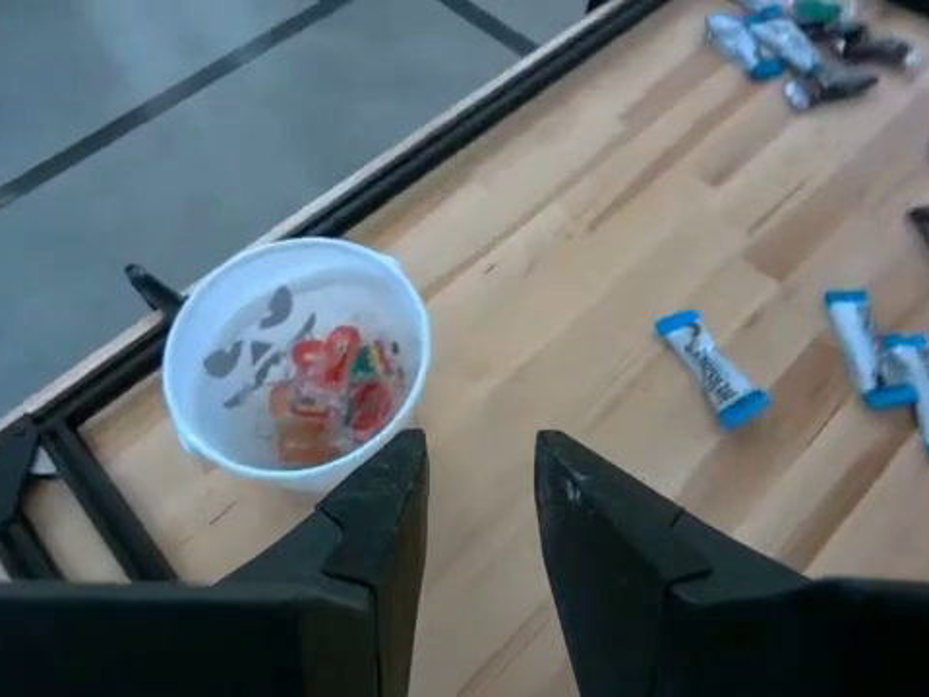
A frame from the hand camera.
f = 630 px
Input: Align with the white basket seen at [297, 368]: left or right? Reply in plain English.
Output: The white basket seen at [297, 368] is positioned to the gripper's left.
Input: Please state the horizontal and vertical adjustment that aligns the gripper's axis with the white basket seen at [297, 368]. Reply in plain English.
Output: To line the gripper up with the white basket seen at [297, 368] in its own frame, it should move 10.0 cm to the left and 9.7 cm down.
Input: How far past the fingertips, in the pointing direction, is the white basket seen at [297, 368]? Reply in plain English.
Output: Counting only the direction the gripper points, the white basket seen at [297, 368] is ahead of the jaw tips by 29.3 cm.
